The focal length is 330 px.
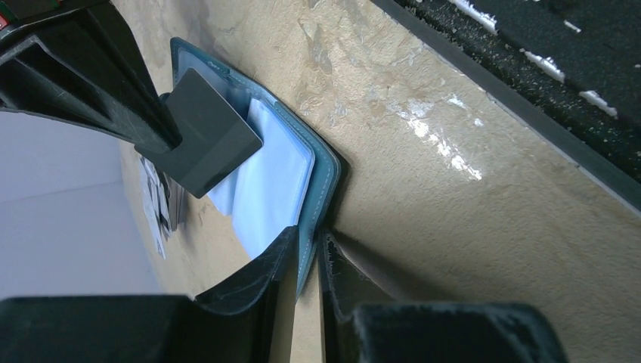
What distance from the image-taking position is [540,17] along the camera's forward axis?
0.070m

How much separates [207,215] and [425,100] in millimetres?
250

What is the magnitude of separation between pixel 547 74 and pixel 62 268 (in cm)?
84.9

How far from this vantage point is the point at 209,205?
291mm

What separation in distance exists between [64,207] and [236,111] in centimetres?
78.0

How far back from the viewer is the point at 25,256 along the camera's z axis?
0.641m

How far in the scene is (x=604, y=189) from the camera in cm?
7.1

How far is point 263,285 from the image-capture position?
0.273ft

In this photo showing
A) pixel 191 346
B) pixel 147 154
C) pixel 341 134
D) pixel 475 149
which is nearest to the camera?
pixel 191 346

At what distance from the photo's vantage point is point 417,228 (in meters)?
0.114

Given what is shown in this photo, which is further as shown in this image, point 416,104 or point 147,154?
point 147,154

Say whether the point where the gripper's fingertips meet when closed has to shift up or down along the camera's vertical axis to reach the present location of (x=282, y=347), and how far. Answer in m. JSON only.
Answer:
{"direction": "down", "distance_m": 0.024}

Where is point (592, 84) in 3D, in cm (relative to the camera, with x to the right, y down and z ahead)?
(5.5, -2.1, 6.6)

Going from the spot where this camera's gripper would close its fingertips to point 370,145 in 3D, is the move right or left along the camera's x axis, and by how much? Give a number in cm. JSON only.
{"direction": "right", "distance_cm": 2.5}

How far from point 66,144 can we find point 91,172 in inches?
4.18

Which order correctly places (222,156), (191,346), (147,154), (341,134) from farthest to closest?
(147,154) > (222,156) > (341,134) > (191,346)

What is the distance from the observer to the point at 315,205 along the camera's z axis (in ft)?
0.470

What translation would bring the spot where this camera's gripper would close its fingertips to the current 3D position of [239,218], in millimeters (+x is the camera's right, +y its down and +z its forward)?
(-46, -3, 54)

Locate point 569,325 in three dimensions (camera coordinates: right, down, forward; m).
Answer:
(0.062, 0.036, 0.082)

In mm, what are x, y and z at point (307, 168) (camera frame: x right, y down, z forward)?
(-8, -7, 139)

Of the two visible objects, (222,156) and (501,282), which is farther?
(222,156)

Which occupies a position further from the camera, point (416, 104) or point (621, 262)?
point (416, 104)

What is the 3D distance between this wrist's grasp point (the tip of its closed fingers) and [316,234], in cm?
0.5

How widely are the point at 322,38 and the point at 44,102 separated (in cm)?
16.6

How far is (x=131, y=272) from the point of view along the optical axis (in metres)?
0.700

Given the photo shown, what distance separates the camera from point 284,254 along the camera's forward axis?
0.109 m

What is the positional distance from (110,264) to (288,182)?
0.723 m
